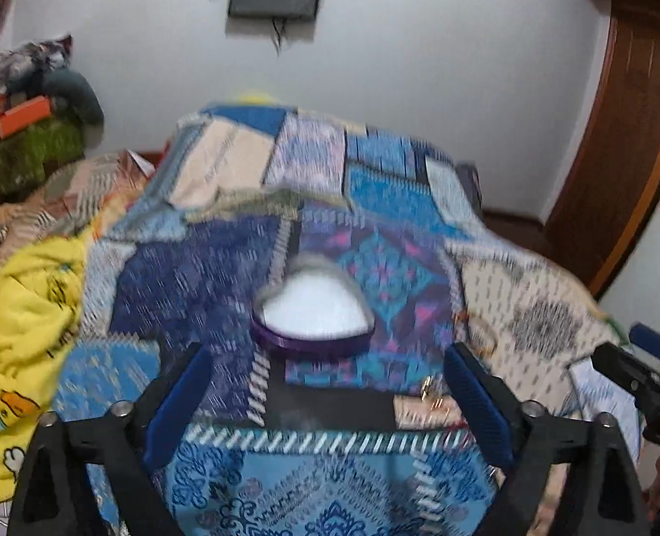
What's the front-to-back distance from the patchwork bedspread located at column 327, row 496 to the purple heart-shaped jewelry box located at column 314, row 322, relative to the camera? Roughly is fine.
Roughly 90 mm.

The surface at column 358, row 243 vs the surface at column 402, row 427: how much deeper into the scene is the first? Roughly is fine.
Roughly 147 mm.

Which of these is closer to the viewer: the surface at column 237, row 263 or the surface at column 269, row 193?
The surface at column 237, row 263.

Okay, the surface at column 341, row 70 versus the surface at column 473, row 158: which one's closer to the camera?
The surface at column 341, row 70.

please estimate depth for the surface at column 470, row 367
Roughly is fine.
Roughly 91 mm.

